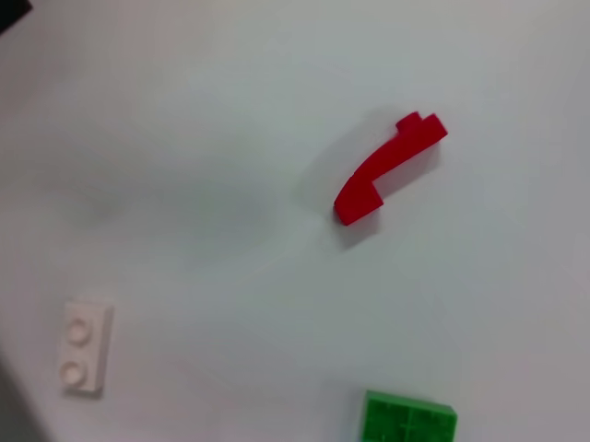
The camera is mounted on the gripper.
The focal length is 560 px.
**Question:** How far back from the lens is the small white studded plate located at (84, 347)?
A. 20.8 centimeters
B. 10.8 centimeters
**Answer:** A. 20.8 centimeters

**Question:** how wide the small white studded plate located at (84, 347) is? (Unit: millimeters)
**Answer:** 17 millimeters

